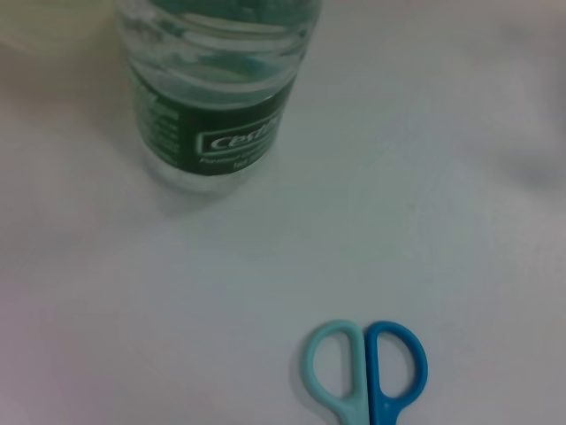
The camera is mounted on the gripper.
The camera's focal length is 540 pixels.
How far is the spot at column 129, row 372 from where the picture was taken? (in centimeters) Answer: 21.5cm
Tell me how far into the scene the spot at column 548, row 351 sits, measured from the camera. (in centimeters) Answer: 24.3cm
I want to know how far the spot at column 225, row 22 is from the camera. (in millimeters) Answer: 135mm
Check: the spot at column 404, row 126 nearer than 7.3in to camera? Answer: no
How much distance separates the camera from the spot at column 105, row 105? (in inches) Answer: 9.7in
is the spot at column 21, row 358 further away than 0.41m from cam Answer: no
